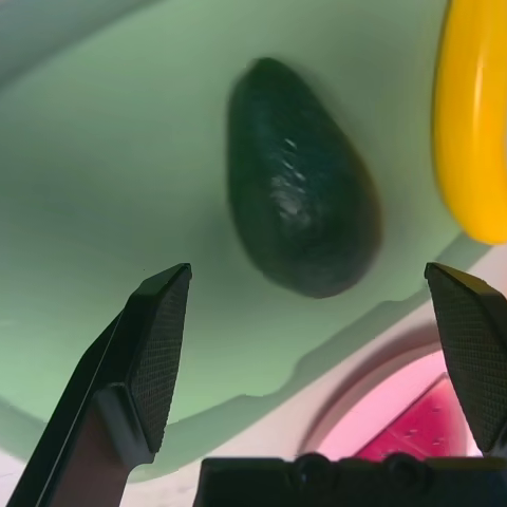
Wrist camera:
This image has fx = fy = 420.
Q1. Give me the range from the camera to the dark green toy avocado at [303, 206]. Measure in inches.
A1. 6.0 in

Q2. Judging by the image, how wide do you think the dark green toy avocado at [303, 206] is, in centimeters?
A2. 5.7 cm

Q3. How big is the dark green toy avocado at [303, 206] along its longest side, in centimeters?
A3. 9.5 cm

